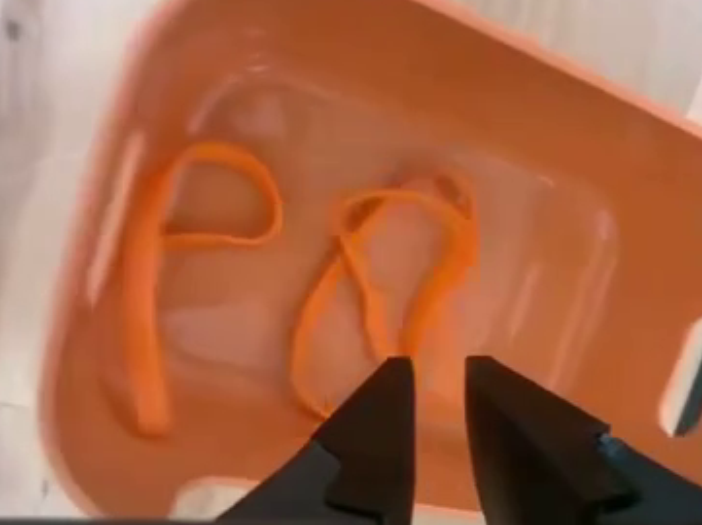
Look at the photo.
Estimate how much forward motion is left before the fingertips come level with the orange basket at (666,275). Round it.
7 centimeters
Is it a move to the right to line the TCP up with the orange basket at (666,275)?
yes
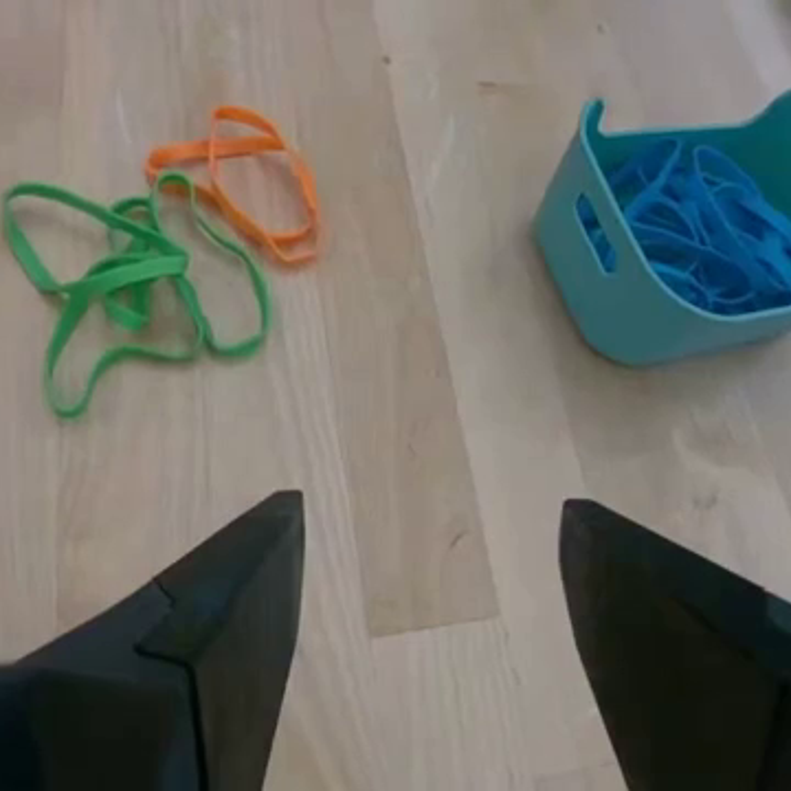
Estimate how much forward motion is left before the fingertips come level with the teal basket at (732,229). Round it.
21 centimeters
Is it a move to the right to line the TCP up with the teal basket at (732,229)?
yes
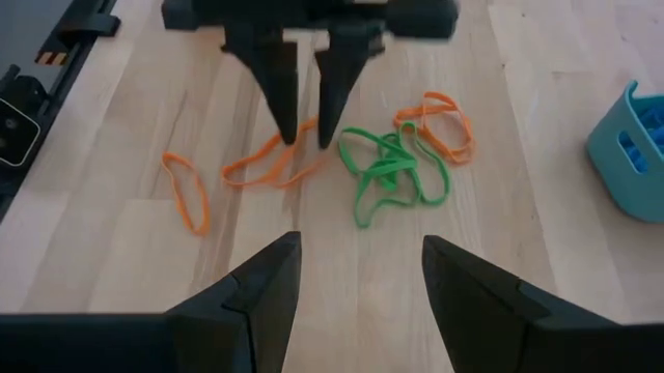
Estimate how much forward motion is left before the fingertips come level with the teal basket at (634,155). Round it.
14 centimeters
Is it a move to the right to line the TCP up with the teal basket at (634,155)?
yes
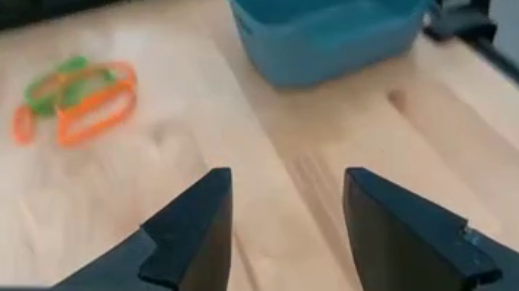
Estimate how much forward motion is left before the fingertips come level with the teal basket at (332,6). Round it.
35 centimeters
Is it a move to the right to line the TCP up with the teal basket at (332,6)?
yes
